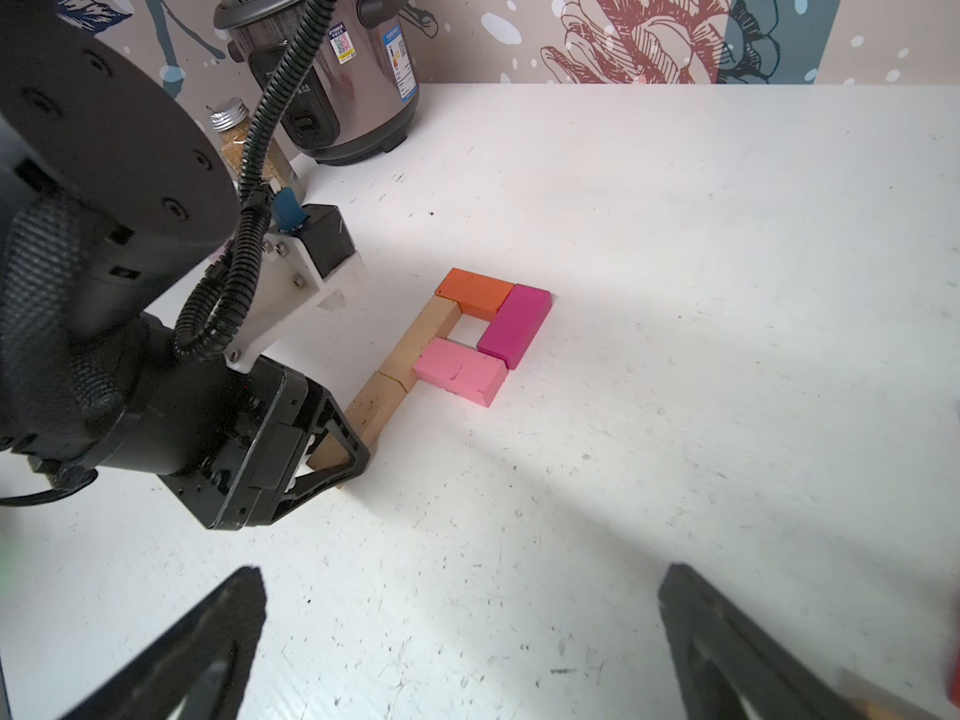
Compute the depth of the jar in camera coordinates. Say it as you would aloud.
Four hundred thirty-two millimetres.
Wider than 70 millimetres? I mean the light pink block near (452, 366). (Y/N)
N.
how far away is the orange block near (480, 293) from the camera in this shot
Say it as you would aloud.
Three hundred eleven millimetres.
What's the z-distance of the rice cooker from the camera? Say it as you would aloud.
Four hundred seventy-four millimetres.
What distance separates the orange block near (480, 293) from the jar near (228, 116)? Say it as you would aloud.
Three hundred fifty millimetres.
